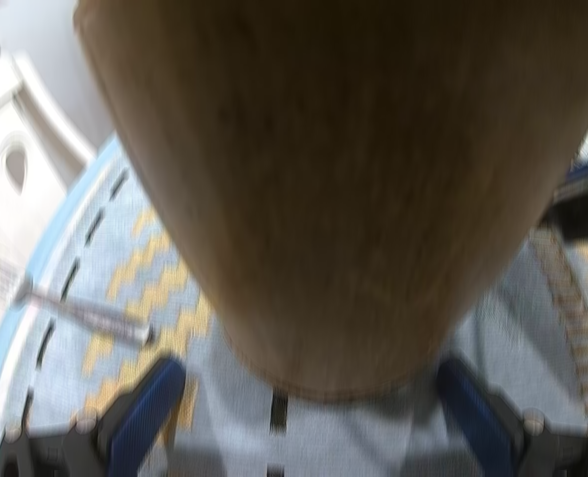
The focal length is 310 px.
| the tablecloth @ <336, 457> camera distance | 84 millimeters |
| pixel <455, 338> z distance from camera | 111 millimeters |
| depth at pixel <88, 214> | 174 millimeters |
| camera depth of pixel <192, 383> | 105 millimeters |
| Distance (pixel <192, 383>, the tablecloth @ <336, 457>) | 61 millimeters |
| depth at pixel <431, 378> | 101 millimeters |
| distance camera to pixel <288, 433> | 91 millimeters |
